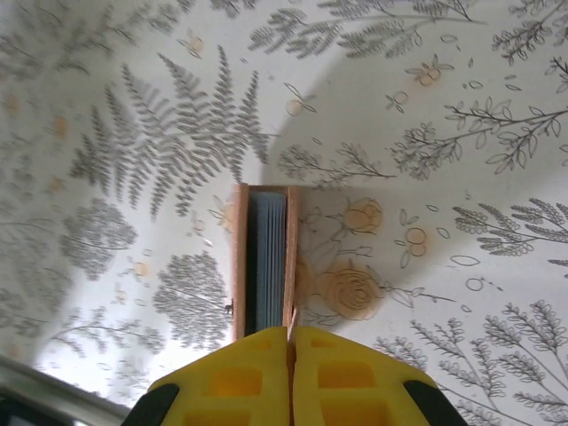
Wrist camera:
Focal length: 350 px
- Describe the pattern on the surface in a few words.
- Grey leaves and ferns with yellowish flowers
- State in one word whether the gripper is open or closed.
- Closed
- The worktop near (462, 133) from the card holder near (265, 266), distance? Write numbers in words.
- eleven centimetres
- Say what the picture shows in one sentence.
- A yellow gripper is positioned by a small tan-edged holder with dark grey layers inside, on a white surface printed with leaves and flowers.
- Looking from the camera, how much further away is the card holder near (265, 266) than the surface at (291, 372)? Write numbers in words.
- eleven centimetres
